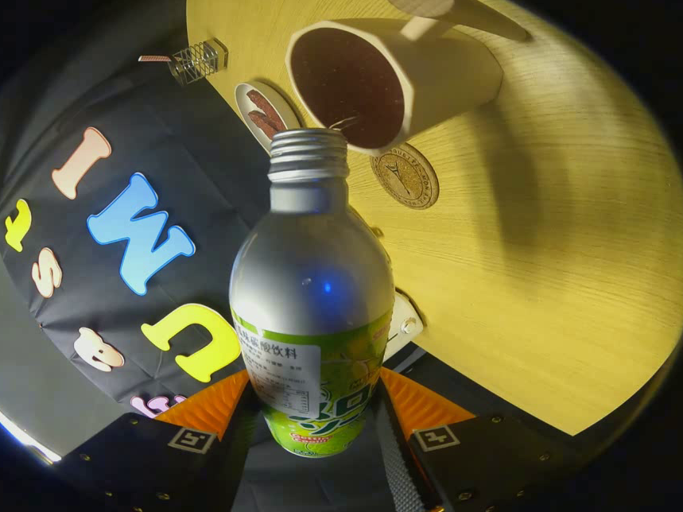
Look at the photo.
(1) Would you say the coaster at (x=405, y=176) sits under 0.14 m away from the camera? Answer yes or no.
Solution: No
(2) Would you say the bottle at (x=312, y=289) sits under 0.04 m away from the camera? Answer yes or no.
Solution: No
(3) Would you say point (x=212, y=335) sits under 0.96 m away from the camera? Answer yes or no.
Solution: Yes
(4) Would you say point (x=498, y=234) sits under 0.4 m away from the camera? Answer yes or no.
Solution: Yes
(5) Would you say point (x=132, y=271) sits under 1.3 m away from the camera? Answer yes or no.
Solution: Yes
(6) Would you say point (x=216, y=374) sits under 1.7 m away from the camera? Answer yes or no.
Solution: Yes
